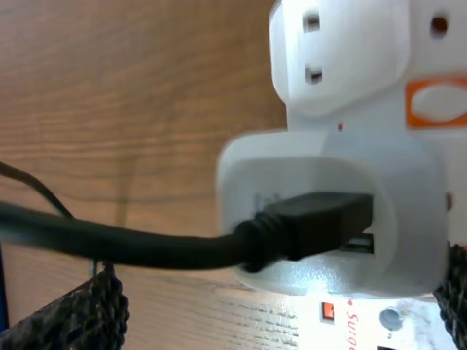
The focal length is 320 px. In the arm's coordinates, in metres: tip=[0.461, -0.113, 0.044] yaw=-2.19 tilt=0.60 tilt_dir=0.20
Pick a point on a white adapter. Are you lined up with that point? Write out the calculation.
White adapter: at (278, 165)
Spot straight below the gripper: (267, 289)
Offset right in the image ~ 0.005 m
Offset up in the image ~ 0.038 m
Image right, in the arm's axes = (cos(yaw), sin(yaw)) = (cos(-2.19), sin(-2.19)) = (-0.580, -0.814)
Image up, in the arm's axes = (-sin(yaw), cos(yaw)) = (0.814, -0.580)
Move = offset right * image right + offset up * image up = 0.005 * (-0.580, -0.814) + 0.038 * (0.814, -0.580) = (0.028, -0.026) m
Goal = tip + move = (0.461, -0.113) + (0.028, -0.026) = (0.489, -0.139) m
Distance to move = sqrt(0.028**2 + (-0.026)**2) = 0.038 m
Lined up (within 0.02 m)? 0.038 >= 0.02, so no
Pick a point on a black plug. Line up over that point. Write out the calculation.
Black plug: at (303, 227)
Spot straight below the gripper: (267, 289)
Offset right in the image ~ 0.023 m
Offset up in the image ~ 0.028 m
Image right, in the arm's axes = (cos(yaw), sin(yaw)) = (cos(-2.19), sin(-2.19)) = (-0.580, -0.814)
Image up, in the arm's axes = (-sin(yaw), cos(yaw)) = (0.814, -0.580)
Move = offset right * image right + offset up * image up = 0.023 * (-0.580, -0.814) + 0.028 * (0.814, -0.580) = (0.009, -0.035) m
Goal = tip + move = (0.461, -0.113) + (0.009, -0.035) = (0.470, -0.148) m
Distance to move = sqrt(0.009**2 + (-0.035)**2) = 0.036 m
Lined up before moving (within 0.02 m)? 0.036 >= 0.02, so no
